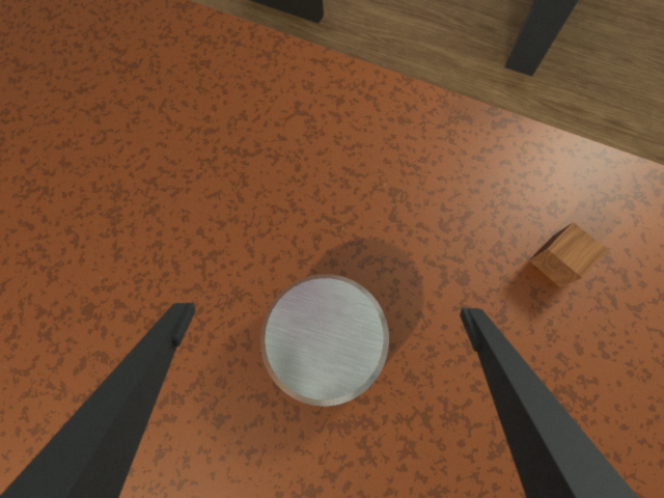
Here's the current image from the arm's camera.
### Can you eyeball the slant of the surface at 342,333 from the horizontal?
0°

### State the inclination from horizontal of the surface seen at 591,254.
0°

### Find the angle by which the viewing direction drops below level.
72°

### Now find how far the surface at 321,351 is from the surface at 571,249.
0.185 m

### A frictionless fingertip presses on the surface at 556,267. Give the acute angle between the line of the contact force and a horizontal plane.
0°

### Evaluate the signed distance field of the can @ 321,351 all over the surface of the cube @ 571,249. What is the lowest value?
0.123 m

